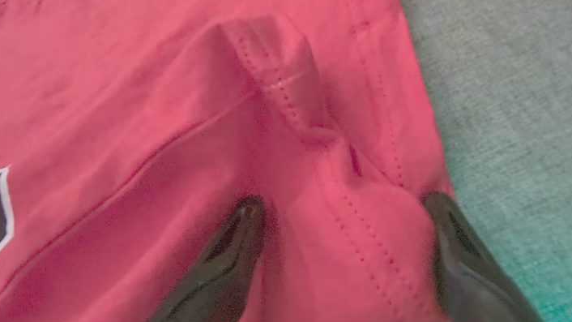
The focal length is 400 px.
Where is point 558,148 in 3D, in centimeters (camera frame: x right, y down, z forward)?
(6.7, -0.3, 9.1)

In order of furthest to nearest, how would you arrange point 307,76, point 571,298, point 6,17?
point 6,17, point 307,76, point 571,298

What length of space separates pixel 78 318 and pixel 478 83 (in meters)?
0.128

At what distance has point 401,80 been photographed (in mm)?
113

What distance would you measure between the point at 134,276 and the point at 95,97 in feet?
0.262

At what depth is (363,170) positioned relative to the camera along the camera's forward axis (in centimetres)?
10.3

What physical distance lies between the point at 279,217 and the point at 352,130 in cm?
3.2

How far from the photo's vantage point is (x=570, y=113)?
9.3cm

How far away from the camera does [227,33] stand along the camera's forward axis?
104 mm

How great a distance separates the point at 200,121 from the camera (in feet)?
0.336

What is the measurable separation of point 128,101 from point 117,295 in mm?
70

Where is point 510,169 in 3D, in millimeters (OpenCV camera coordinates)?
(56, 2, 93)

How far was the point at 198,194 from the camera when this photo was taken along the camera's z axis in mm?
107

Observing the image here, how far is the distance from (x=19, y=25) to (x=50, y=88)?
68 mm

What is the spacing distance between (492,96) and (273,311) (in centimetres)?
8.0

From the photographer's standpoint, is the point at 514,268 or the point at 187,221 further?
the point at 187,221

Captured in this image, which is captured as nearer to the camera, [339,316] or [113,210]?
[339,316]

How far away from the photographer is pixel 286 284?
0.320ft

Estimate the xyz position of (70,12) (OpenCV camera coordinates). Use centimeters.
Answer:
(-10.2, -7.1, 20.6)

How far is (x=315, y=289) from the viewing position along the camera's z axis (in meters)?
0.093

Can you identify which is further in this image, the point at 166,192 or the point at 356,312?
the point at 166,192

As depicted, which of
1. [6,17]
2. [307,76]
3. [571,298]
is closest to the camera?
[571,298]

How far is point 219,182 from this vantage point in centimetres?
10.7
